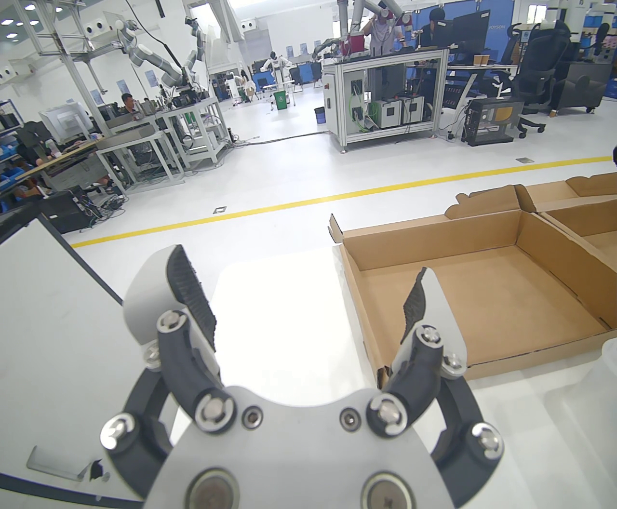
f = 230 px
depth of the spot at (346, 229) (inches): 66.8
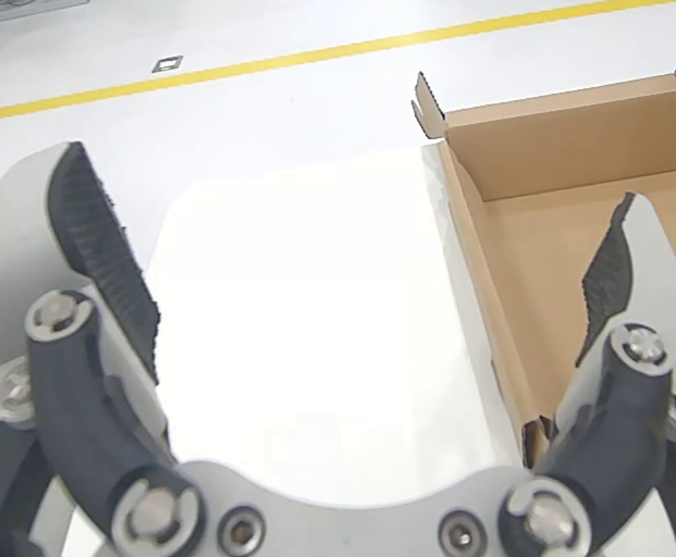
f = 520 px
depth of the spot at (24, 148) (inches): 75.7
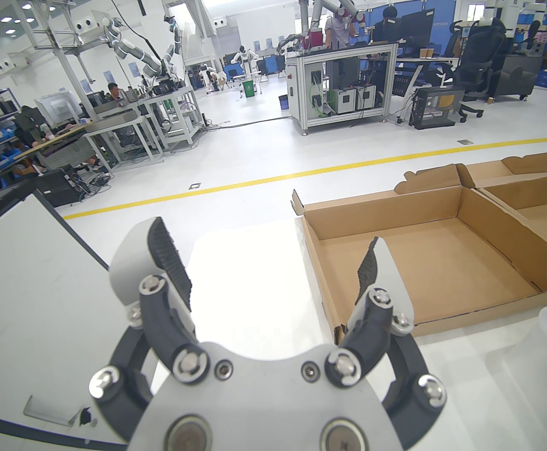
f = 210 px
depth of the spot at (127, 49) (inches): 91.9
